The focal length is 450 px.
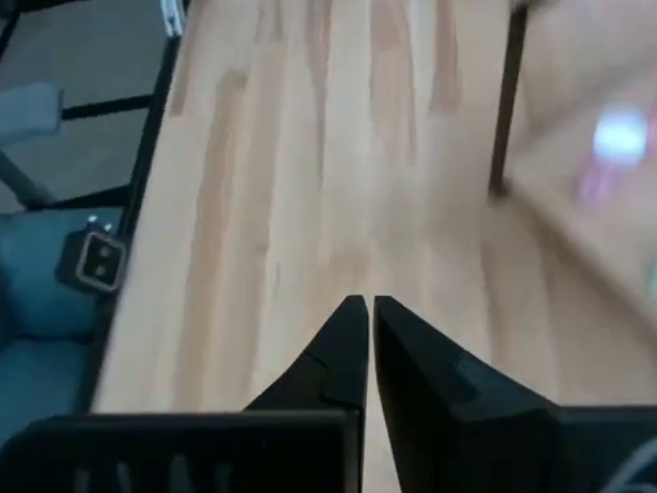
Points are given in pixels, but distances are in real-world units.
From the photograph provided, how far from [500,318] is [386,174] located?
15.4 cm

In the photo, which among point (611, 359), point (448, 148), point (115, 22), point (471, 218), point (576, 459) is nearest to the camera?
point (576, 459)

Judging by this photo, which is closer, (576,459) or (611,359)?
(576,459)

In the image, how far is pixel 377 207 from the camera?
0.379 meters

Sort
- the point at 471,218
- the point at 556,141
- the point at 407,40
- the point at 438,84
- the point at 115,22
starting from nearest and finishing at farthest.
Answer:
the point at 556,141
the point at 471,218
the point at 438,84
the point at 407,40
the point at 115,22

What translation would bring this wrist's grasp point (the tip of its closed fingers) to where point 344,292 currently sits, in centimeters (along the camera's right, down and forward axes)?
(0.1, 1.9, 24.7)

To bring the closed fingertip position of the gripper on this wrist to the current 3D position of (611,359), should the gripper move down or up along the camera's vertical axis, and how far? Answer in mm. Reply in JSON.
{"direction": "down", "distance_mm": 57}

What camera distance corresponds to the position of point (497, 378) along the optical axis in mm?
67

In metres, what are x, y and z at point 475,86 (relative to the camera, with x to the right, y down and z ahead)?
(0.136, -0.147, 0.404)

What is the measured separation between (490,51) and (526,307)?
0.251 m

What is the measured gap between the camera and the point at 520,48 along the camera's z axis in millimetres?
224

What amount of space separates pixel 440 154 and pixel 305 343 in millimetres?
197

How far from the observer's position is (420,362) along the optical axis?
72mm

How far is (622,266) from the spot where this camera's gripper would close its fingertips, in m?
0.235

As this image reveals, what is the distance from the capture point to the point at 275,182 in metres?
0.415

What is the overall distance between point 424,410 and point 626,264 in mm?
263

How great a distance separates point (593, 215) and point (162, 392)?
13.57 inches

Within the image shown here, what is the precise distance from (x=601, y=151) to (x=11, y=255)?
58.7 cm

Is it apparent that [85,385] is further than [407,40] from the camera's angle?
No

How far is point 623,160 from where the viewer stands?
0.240 meters

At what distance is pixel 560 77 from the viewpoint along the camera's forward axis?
15.22 inches

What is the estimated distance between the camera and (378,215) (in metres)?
0.375

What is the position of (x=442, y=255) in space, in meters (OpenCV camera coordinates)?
(0.090, 0.007, 0.348)

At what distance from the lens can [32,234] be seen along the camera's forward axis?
518 millimetres

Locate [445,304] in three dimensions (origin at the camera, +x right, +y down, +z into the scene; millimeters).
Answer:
(88, 43, 333)

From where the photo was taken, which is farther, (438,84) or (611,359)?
(438,84)

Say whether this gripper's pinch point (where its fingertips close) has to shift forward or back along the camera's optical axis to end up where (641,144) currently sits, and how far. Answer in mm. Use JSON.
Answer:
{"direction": "forward", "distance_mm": 129}
